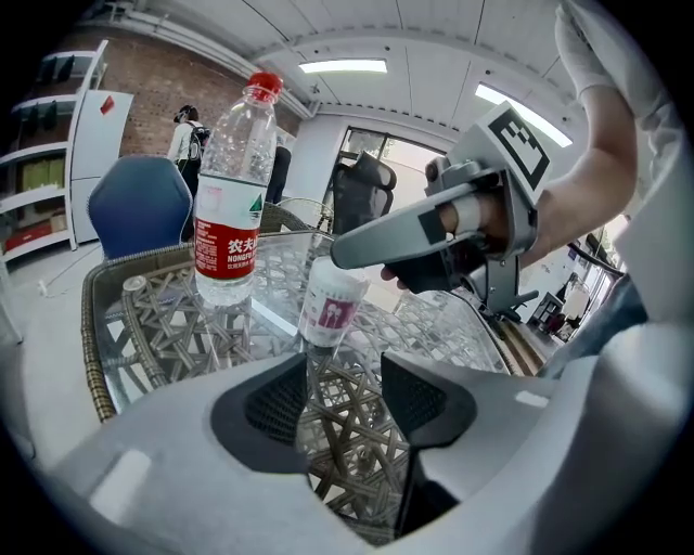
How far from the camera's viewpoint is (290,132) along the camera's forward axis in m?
2.960

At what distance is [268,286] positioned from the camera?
0.230 m

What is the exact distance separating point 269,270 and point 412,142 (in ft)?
12.906

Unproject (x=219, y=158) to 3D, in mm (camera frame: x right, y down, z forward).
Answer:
(-99, -90, 92)

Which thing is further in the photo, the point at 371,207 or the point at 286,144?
the point at 286,144

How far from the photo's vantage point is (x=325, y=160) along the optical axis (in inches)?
127.47

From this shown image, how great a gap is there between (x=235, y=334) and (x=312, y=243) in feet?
1.232

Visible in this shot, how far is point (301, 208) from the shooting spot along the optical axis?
3.701 metres

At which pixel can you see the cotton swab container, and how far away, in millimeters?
[330,308], 140 millimeters

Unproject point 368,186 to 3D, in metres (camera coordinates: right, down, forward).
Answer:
(0.138, -0.555, 0.959)

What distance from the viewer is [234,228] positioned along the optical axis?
0.124m

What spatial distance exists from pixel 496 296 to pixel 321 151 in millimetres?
4238

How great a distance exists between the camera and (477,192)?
0.287ft

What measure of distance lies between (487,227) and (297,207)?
13.659ft

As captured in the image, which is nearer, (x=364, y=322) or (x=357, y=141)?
(x=364, y=322)

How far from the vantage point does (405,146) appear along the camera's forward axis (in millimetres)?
2793

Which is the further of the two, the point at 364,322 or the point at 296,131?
the point at 296,131

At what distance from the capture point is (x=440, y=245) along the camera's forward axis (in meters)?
0.093
